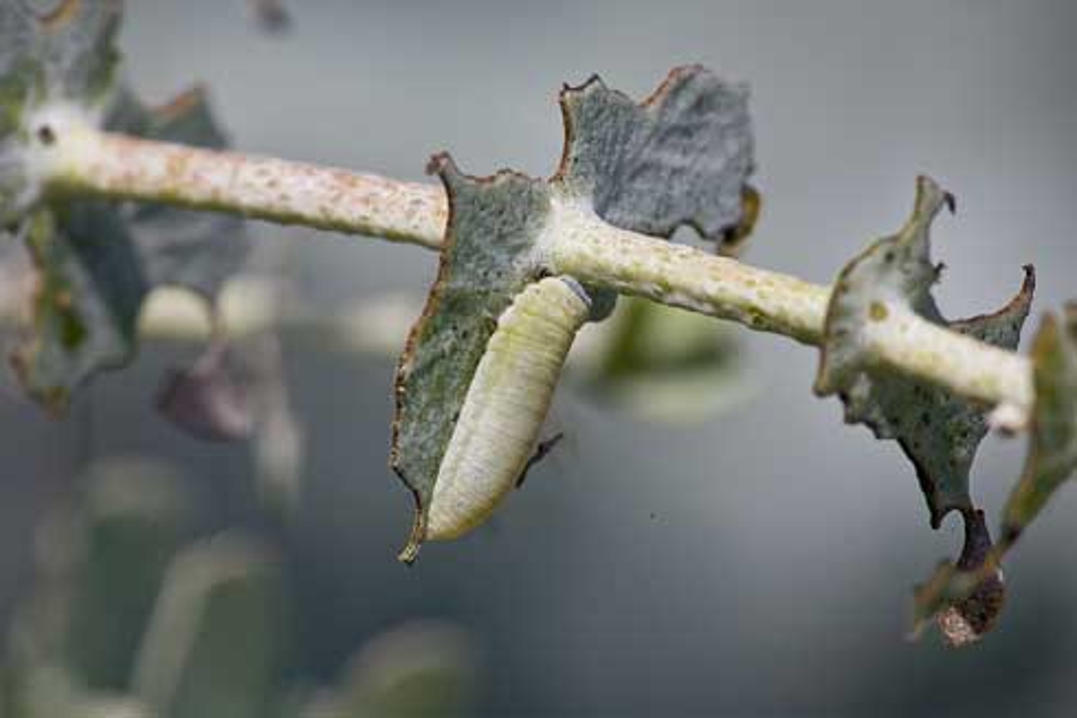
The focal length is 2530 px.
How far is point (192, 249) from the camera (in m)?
0.227
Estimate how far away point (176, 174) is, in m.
0.198
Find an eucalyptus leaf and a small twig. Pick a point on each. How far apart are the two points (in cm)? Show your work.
Eucalyptus leaf: pixel (895, 394), depth ≈ 17.1 cm
Small twig: pixel (561, 249), depth ≈ 17.7 cm
Difference across the image ≈ 2.5 cm
Depth difference = 17.7 − 17.1 = 0.6 cm
Distance = √(difference across the image² + depth difference²) = √(2.5² + 0.6²) = 2.6 cm
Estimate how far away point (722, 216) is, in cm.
20.5
